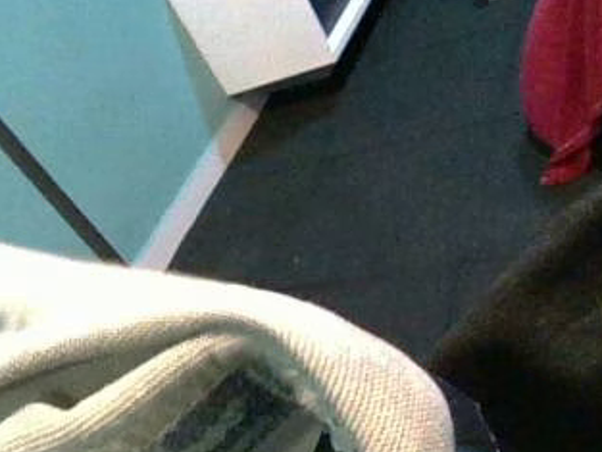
Relative to the camera, the waistband located at (374, 406) sits at a depth of 2.9 in.
From the waistband located at (374, 406) to point (160, 327) it is 0.9 in.
Along the camera's viewing axis, point (306, 395) is 2.9 in out.
Point (179, 402) has a depth from the camera of 3.0 in.
The 3D distance between point (16, 387) and point (179, 402) comes to 0.8 in.
Relative to the camera, point (118, 347) sits at a depth of 3.1 in.
Between point (118, 347) and point (410, 406), the distance is 1.2 in.
Point (160, 327) lies at roughly 3.0 in from the camera.
